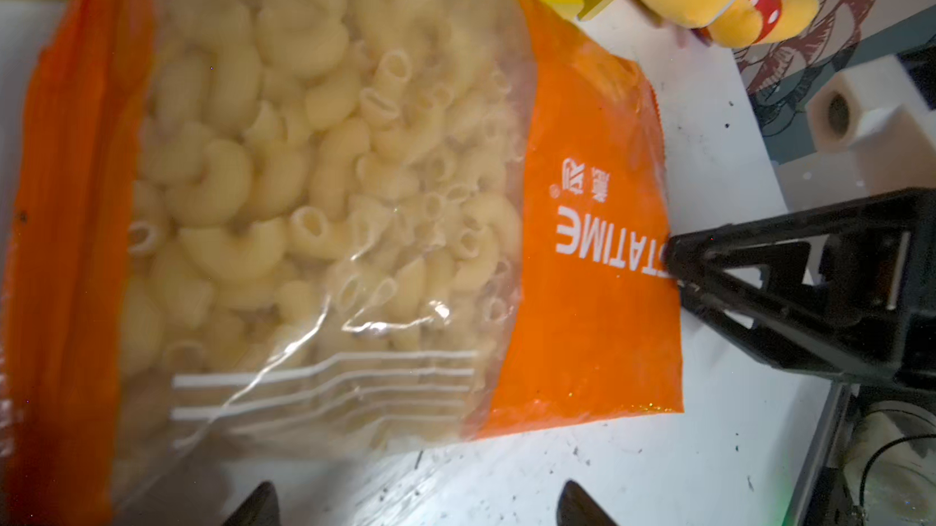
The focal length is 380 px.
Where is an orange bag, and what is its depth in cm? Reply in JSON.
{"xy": [587, 355], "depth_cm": 15.0}
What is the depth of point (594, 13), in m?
0.247
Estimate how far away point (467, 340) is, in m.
0.112
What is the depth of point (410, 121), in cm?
10.5
